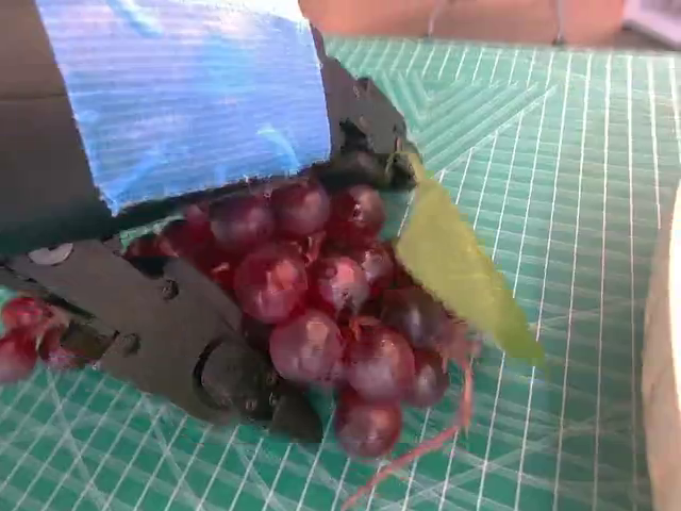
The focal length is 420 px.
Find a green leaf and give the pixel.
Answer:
[457, 267]

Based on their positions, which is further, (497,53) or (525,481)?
(497,53)

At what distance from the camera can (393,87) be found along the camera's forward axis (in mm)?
236

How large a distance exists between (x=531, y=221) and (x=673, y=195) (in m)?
0.059

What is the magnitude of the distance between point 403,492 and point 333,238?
7.6 centimetres

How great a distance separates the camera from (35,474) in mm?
138

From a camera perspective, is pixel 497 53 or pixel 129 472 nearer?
pixel 129 472

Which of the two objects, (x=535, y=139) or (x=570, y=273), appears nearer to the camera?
(x=570, y=273)

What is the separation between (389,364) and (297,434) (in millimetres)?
34

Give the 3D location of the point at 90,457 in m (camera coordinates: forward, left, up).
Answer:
(0.138, 0.083, -0.067)

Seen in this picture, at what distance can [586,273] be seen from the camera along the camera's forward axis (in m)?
0.152

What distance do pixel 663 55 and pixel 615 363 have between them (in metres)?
0.192

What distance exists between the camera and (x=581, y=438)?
0.121m

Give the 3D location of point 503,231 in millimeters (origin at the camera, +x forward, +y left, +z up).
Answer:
(168, -66, 11)

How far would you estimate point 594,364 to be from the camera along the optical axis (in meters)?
0.133

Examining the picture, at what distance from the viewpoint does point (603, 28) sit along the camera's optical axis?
5.327 ft

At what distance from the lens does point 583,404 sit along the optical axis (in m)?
0.126

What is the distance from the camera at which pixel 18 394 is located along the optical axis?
156 millimetres
